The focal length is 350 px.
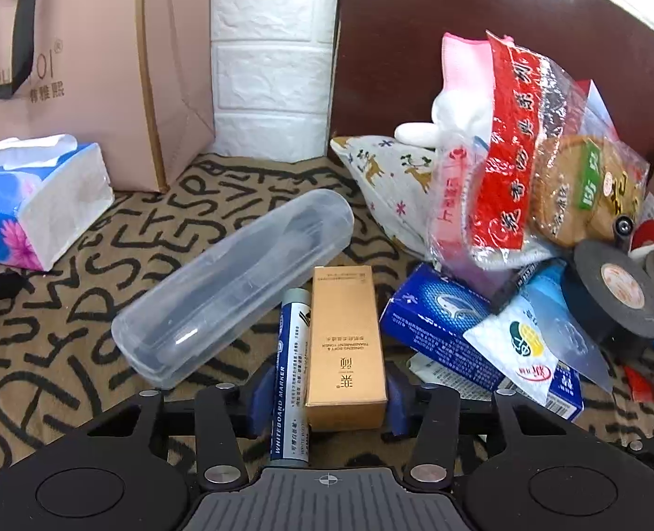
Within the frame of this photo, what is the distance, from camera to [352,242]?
237mm

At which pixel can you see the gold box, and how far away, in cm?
(345, 345), 13.3 cm

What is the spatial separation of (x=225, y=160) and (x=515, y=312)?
29.4 centimetres

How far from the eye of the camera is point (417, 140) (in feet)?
0.79

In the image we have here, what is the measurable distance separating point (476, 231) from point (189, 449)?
0.530 ft

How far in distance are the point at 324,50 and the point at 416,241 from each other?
0.686 ft

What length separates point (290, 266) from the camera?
0.20m

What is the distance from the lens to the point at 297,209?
0.21m

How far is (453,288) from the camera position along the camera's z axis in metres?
0.16

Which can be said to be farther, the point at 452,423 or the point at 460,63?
the point at 460,63

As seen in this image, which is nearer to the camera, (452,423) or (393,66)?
(452,423)

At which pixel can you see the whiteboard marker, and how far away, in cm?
[290,383], 13.0 cm

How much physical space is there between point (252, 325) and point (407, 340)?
0.08m

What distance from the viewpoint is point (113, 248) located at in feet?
0.71

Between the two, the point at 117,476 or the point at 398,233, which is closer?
the point at 117,476

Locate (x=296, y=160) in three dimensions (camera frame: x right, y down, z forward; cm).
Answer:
(-3.2, -11.4, 36.5)

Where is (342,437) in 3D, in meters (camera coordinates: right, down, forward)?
(0.007, 0.076, 0.142)

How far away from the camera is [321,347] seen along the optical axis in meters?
0.13

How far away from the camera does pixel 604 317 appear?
140mm
